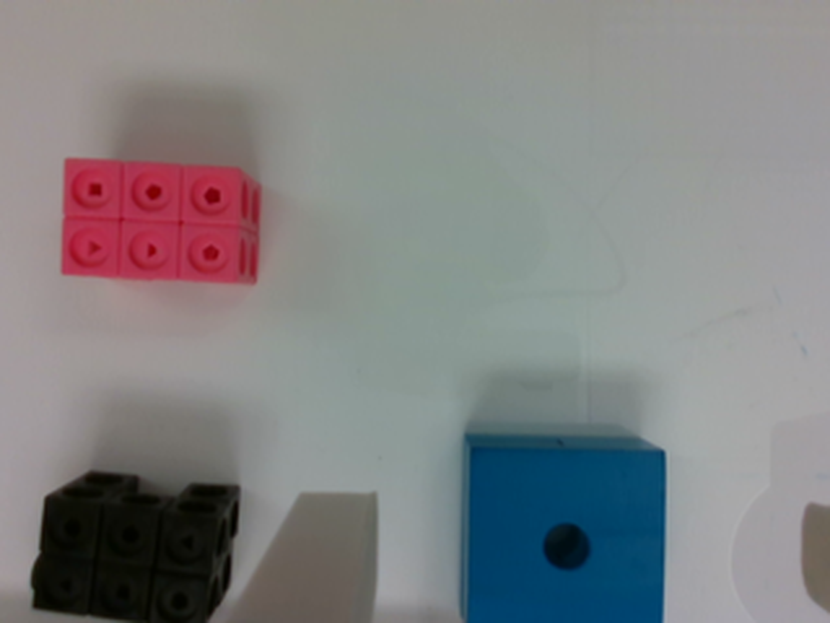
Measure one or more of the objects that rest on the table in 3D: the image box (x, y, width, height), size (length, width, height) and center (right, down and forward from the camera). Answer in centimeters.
- pink linking cube block: [182, 166, 80, 65]; [2.2, 2.0, 3.8]; [-6.8, -4.0, 29.1] cm
- pink linking cube block: [179, 223, 80, 60]; [2.2, 1.8, 3.8]; [-7.0, -2.1, 29.1] cm

